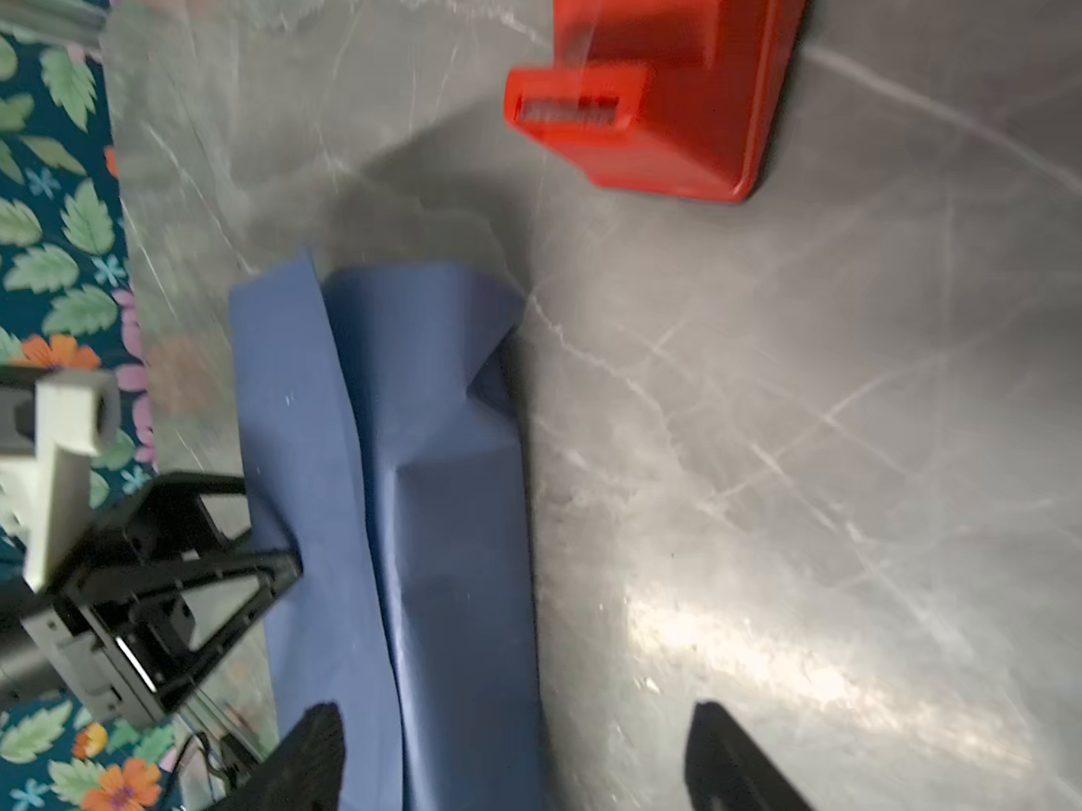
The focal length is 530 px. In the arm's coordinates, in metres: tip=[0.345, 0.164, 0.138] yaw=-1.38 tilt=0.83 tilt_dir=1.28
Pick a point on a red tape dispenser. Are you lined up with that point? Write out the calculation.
Red tape dispenser: at (651, 104)
Going straight down, the gripper lands at: (750, 550)
Offset right in the picture ≈ -0.004 m
Offset up in the picture ≈ 0.116 m
Picture right, in the arm's axes = (cos(yaw), sin(yaw)) = (cos(-1.38), sin(-1.38)) = (0.190, -0.982)
Picture up, in the arm's axes = (-sin(yaw), cos(yaw)) = (0.982, 0.190)
Move = offset right × picture right + offset up × picture up = -0.004 × (0.190, -0.982) + 0.116 × (0.982, 0.190) = (0.113, 0.026) m
Target = tip + move = (0.345, 0.164) + (0.113, 0.026) = (0.458, 0.190) m
Distance to move = √(0.113² + 0.026²) = 0.116 m
Lined up (within 0.02 m)? 0.116 ≥ 0.02, so no
